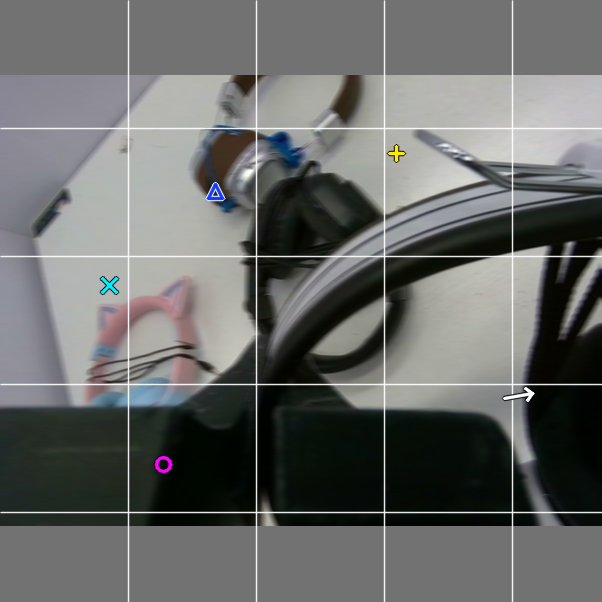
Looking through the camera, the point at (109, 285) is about 22 in away.
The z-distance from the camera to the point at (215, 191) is 15 in.
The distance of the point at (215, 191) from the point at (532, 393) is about 13 in.
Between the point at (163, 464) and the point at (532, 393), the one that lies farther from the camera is the point at (532, 393).
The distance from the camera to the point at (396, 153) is 14 in.
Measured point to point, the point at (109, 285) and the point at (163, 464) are 23 in apart.
